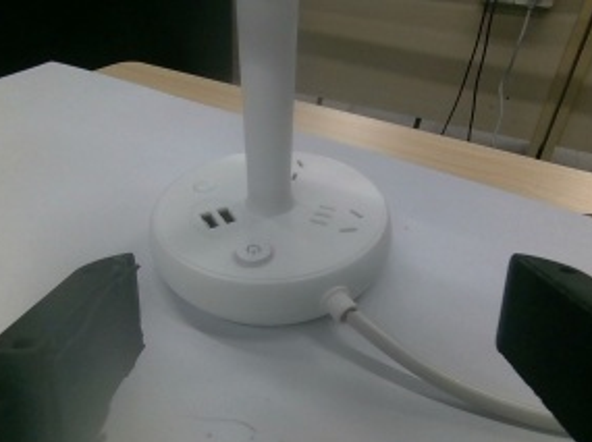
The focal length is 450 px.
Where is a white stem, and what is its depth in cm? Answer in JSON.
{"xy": [266, 140], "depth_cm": 19.1}
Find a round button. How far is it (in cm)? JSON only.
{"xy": [254, 252], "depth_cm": 18.9}
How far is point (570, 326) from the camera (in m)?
0.08
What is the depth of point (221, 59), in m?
1.30
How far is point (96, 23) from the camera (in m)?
0.92
